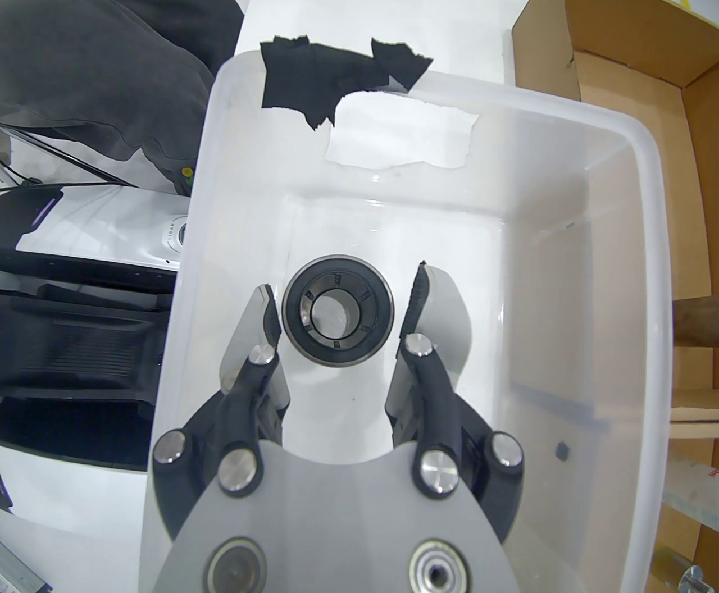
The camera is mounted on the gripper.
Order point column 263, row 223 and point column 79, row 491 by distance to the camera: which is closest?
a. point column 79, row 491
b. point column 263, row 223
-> b
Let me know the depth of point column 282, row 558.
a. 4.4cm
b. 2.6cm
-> a
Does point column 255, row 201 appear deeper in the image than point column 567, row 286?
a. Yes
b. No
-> a
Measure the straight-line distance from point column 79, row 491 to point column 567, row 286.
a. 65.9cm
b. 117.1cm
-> a
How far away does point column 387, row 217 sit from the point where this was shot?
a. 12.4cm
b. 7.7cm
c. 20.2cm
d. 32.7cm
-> c
